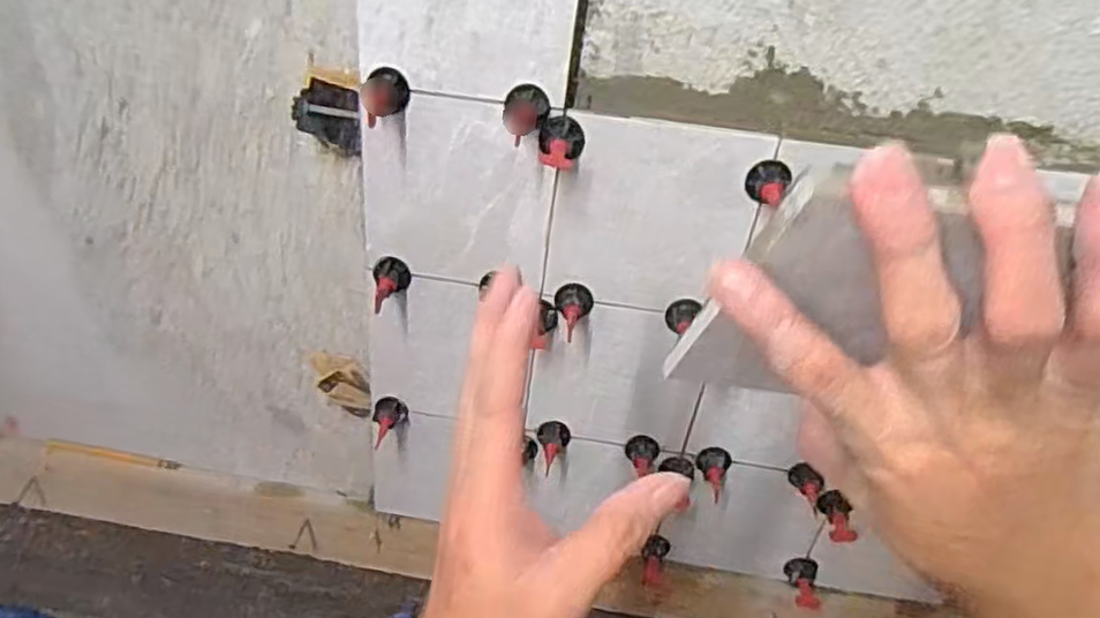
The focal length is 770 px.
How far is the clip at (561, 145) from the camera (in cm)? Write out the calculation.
Opposite edges: (564, 113), (564, 171)
Actual size ≈ 4.1 cm
Apparent size = 171 − 113 = 58 px
Depth = focal length × actual size / apparent size = 770 × 4.1 / 58 = 54.4 cm
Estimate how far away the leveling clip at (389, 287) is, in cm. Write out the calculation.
Opposite edges: (380, 257), (380, 313)
Actual size ≈ 4.5 cm
Apparent size = 313 − 257 = 56 px
Depth = focal length × actual size / apparent size = 770 × 4.5 / 56 = 61.9 cm
